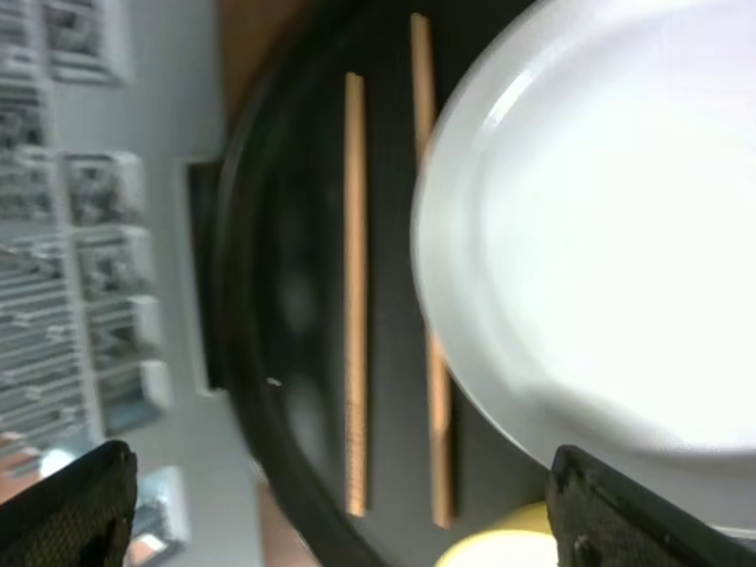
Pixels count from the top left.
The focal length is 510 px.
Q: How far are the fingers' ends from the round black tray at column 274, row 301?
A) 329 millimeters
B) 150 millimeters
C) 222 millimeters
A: C) 222 millimeters
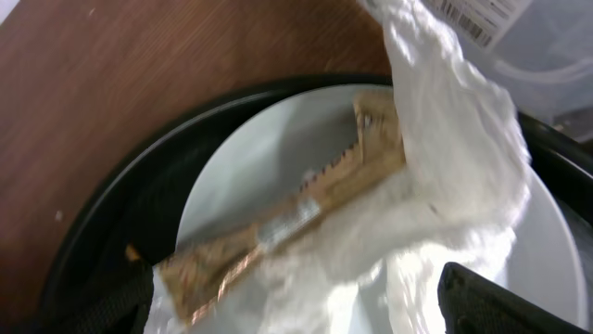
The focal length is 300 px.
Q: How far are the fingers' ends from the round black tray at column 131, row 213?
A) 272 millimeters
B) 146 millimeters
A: B) 146 millimeters
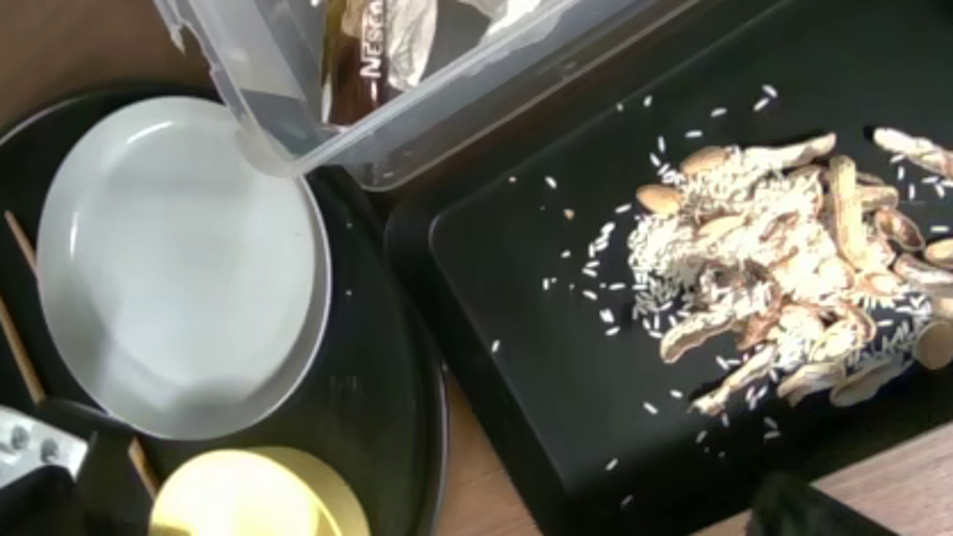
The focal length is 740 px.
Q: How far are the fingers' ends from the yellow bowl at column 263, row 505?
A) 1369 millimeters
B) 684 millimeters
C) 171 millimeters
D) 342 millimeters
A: D) 342 millimeters
